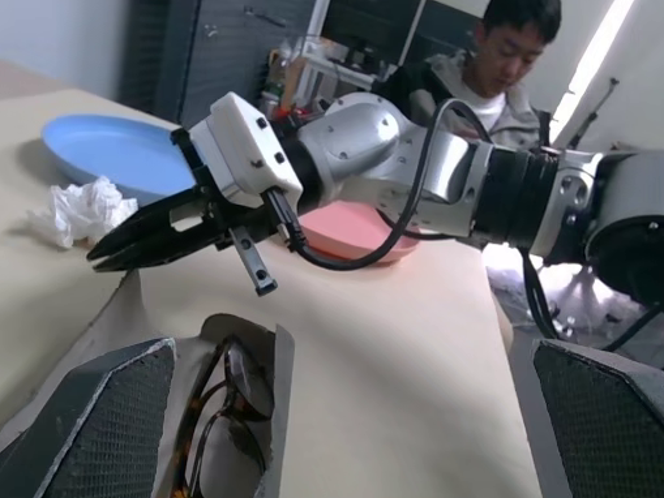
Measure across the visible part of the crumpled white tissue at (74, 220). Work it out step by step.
Physical size ≈ 6.5 cm
Endpoints: (54, 244), (108, 180)
Size in the image = √((108 − 54)² + (244 − 180)²) = 84 px
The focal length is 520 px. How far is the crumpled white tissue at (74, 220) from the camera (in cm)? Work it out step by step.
Distance = focal length × physical size / size in the image = 520 × 6.5 / 84 = 40.2 cm
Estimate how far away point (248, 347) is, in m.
0.308
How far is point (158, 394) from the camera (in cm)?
9.5
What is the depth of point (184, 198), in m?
0.289
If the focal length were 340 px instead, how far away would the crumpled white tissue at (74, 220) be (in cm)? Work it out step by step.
Distance = focal length × physical size / size in the image = 340 × 6.5 / 84 = 26.3 cm
